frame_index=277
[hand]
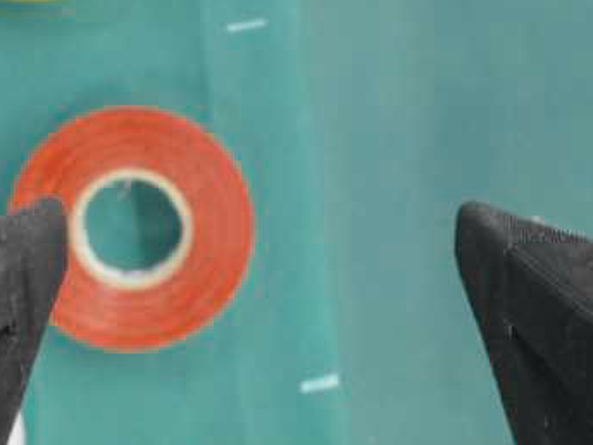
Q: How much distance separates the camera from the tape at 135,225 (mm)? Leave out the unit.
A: 356
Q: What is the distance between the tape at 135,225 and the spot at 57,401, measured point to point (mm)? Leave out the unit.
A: 63
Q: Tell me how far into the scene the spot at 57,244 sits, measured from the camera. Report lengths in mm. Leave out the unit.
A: 152
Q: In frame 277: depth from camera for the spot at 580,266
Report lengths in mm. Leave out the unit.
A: 118
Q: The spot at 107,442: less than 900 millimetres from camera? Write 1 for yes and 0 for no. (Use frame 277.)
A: 1
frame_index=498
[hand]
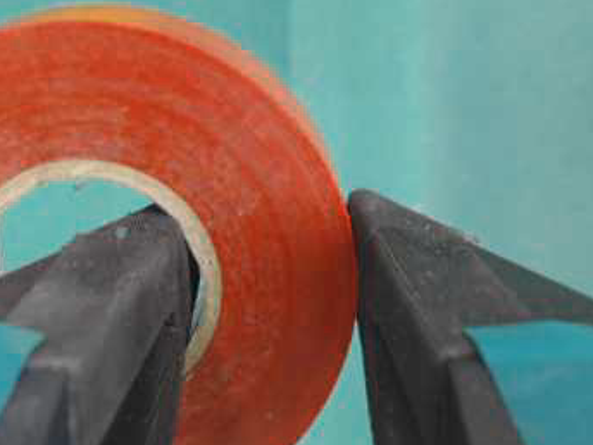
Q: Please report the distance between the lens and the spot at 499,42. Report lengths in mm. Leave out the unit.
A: 271
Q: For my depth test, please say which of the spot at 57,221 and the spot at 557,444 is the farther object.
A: spot at 57,221
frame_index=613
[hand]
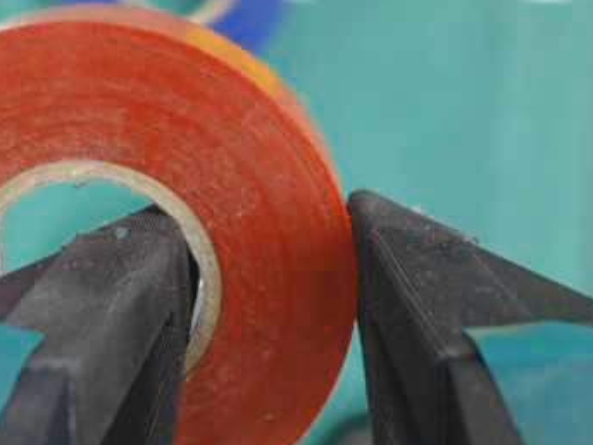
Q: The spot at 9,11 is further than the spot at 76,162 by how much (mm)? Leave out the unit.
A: 232
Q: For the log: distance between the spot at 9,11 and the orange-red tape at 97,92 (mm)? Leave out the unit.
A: 254
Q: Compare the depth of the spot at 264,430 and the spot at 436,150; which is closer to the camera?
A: spot at 264,430
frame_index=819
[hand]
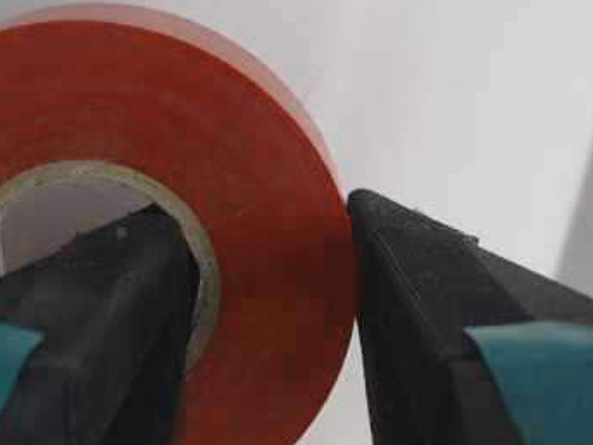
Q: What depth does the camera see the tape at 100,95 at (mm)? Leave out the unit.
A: 135
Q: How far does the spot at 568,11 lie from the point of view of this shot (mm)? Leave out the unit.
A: 175
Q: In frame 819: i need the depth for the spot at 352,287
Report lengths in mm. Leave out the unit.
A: 145
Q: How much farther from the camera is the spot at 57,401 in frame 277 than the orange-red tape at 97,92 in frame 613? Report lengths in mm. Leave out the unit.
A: 221
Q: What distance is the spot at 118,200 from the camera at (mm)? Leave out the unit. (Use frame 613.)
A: 378
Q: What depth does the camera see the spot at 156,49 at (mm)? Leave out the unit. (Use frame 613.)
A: 135
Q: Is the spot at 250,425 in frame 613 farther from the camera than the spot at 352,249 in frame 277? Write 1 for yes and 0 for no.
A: 0
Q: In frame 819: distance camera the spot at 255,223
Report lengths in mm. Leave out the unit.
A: 142
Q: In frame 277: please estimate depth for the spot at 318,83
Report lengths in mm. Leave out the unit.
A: 363
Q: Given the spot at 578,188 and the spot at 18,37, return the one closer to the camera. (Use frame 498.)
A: spot at 18,37
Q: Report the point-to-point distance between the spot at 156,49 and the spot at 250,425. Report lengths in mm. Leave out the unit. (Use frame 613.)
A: 55
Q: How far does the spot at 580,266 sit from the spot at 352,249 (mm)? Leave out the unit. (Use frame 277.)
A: 251
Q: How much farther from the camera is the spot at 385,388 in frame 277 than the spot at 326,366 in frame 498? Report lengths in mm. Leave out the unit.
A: 222
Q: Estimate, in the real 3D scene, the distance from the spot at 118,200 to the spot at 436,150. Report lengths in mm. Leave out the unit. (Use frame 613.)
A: 115
